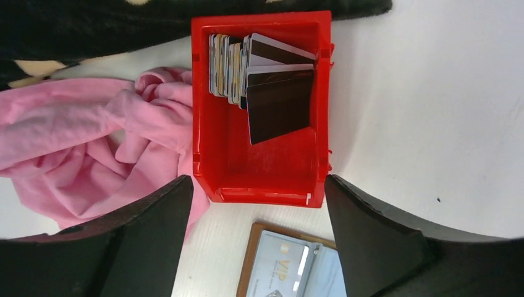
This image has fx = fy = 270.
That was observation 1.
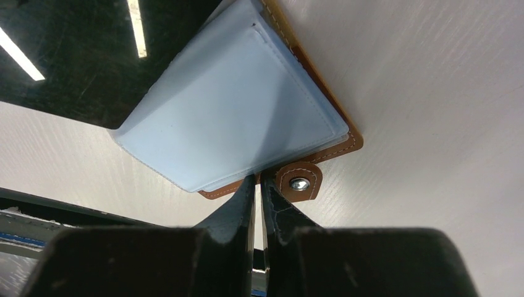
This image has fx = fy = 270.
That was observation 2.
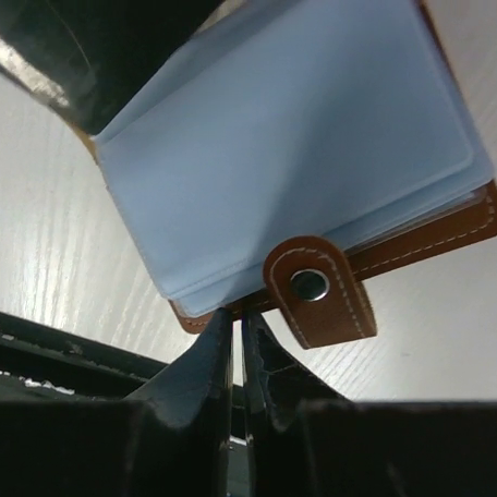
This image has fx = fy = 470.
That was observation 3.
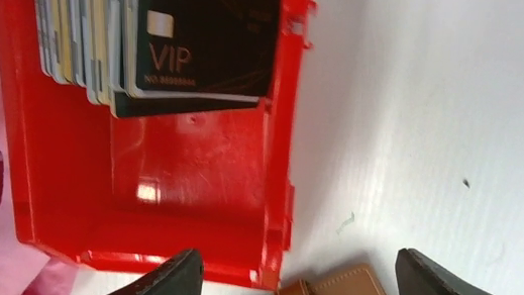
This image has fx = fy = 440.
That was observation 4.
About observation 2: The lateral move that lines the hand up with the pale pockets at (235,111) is 9 mm to the left.
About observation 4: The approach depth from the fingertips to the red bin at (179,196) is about 94 mm.
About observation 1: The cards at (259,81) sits 121 mm from the gripper's fingertips.
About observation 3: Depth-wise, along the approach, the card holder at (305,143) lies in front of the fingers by 15 mm.
